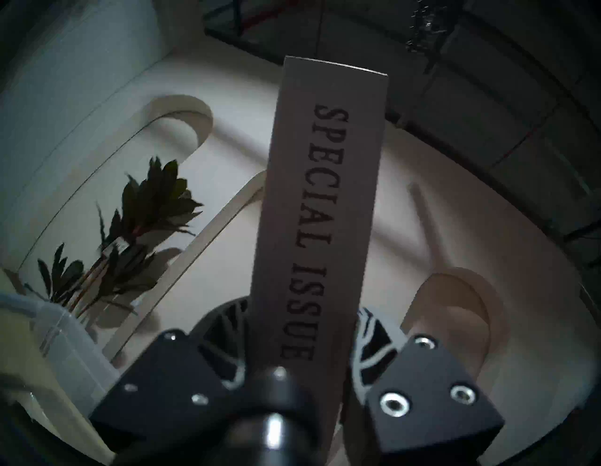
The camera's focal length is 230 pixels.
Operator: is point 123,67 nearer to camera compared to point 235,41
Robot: Yes
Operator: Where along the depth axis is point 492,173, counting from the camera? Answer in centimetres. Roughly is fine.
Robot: 169 cm
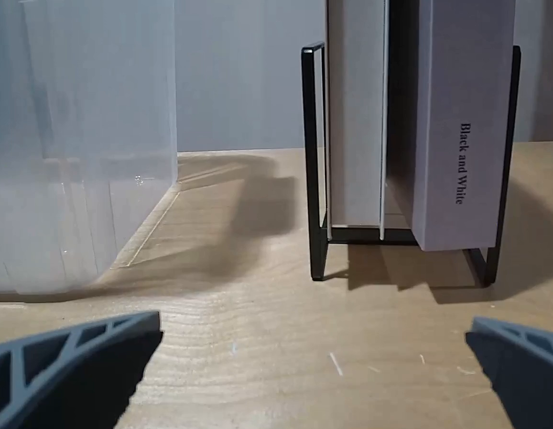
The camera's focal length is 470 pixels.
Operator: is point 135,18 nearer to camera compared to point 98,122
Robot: No
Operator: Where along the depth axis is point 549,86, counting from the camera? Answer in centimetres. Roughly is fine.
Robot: 154 cm
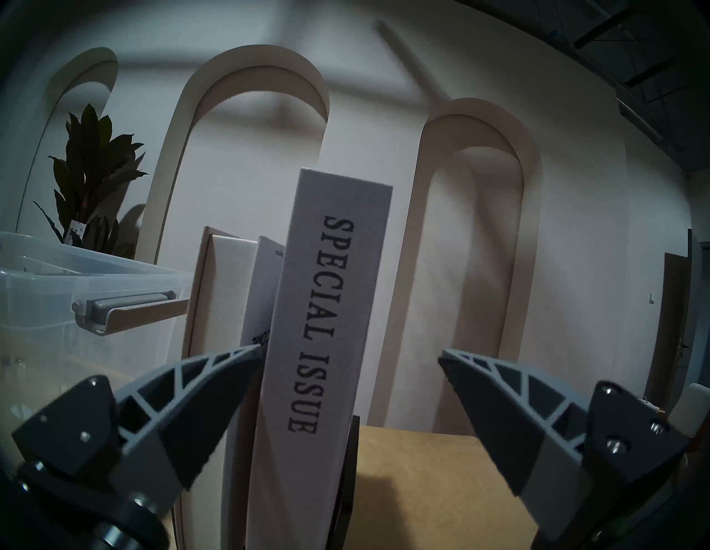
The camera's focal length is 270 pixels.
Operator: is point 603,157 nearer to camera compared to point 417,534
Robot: No
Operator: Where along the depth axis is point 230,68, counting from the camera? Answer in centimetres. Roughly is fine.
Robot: 139 cm
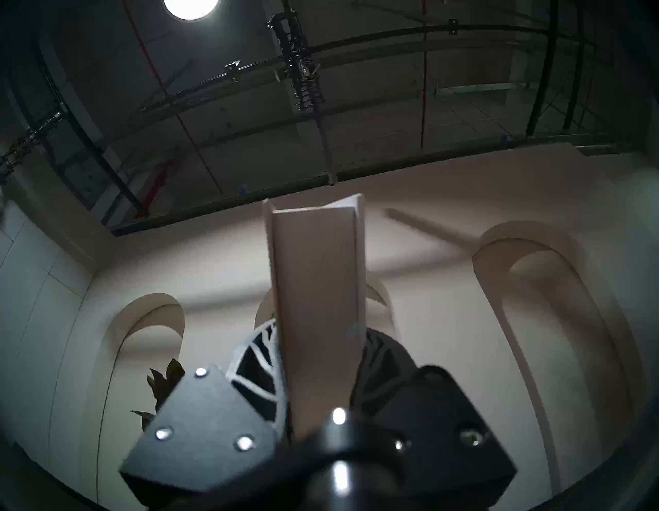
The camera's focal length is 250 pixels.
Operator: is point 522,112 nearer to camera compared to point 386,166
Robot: No
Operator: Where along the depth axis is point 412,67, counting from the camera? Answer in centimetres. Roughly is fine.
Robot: 314 cm
